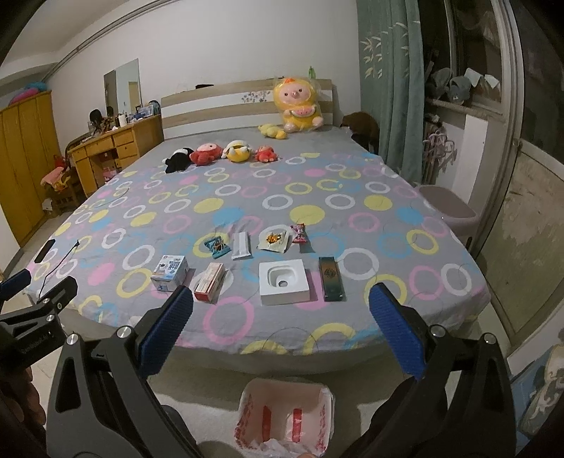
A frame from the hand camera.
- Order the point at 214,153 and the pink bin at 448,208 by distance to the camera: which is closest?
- The pink bin at 448,208.
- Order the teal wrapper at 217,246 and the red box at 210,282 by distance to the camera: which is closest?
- The red box.
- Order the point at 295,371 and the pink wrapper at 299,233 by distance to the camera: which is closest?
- The point at 295,371.
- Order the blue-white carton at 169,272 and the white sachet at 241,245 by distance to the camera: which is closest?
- The blue-white carton.
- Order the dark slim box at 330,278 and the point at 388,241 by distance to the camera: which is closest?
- The dark slim box at 330,278.
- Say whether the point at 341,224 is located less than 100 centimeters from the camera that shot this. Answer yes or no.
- Yes.
